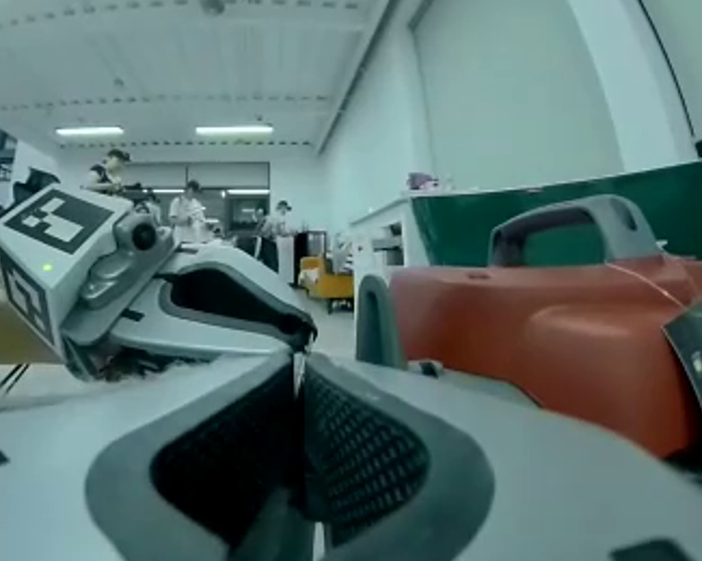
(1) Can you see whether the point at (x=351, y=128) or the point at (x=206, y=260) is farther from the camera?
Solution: The point at (x=351, y=128).
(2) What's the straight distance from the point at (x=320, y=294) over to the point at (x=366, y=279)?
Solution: Approx. 2.79 meters.
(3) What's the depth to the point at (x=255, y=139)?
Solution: Approx. 4.93 meters.
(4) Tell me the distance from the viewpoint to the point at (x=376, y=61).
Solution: Approx. 2.95 meters.
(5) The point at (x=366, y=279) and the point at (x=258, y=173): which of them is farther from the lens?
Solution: The point at (x=258, y=173).
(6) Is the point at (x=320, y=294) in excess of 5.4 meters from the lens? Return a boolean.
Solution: False
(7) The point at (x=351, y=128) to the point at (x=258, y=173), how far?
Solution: Approx. 1.97 meters.
